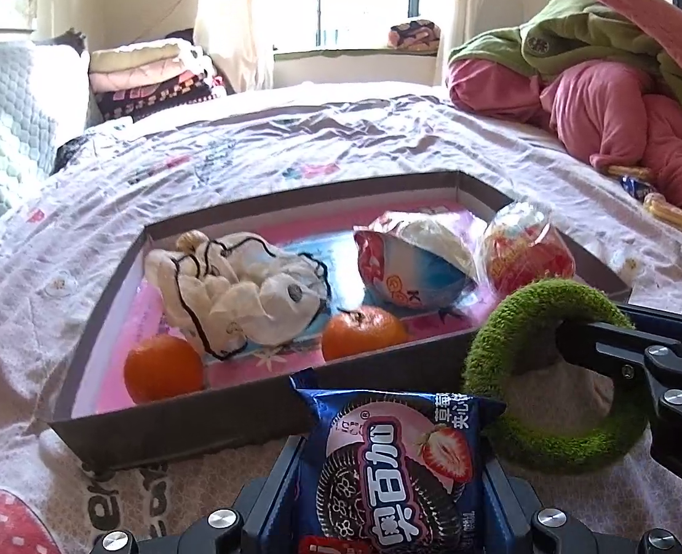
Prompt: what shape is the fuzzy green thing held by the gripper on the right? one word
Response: ring

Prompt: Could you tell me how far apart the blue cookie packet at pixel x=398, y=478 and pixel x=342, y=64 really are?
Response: around 117.4 in

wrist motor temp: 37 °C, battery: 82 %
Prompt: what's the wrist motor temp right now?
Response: The wrist motor is at 37 °C.

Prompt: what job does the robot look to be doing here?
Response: moving snacks and small items with a box

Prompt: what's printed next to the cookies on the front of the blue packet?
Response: a cut strawberry and Chinese characters

